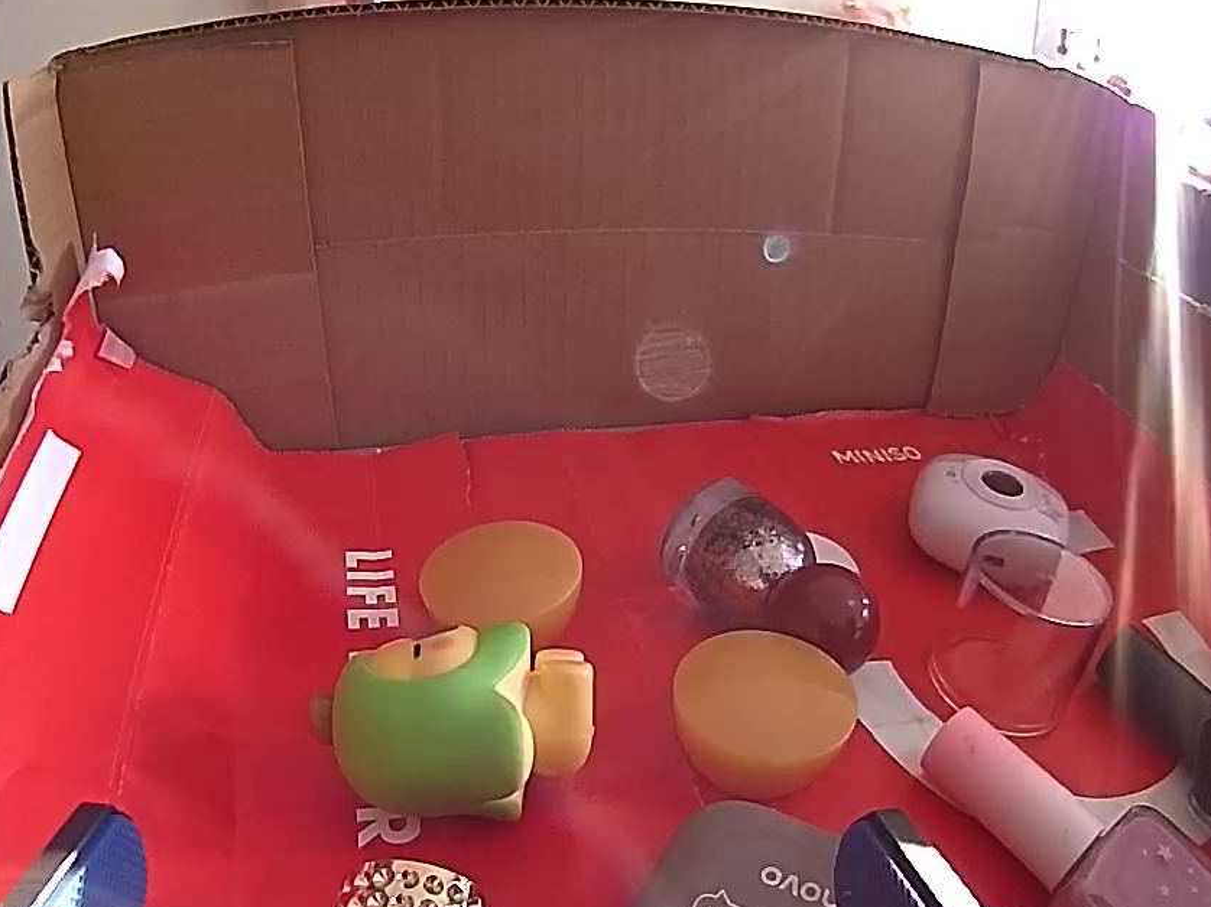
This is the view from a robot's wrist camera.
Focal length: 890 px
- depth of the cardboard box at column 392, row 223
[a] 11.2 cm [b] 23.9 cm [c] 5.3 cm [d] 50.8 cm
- [b]
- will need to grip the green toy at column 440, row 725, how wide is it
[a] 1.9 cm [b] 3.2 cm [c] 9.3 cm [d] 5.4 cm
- [b]
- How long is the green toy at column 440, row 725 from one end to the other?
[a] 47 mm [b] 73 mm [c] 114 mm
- [a]
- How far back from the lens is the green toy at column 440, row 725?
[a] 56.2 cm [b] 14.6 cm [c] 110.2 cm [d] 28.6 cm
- [b]
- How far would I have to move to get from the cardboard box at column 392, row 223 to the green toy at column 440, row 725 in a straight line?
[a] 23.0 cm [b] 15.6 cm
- [b]
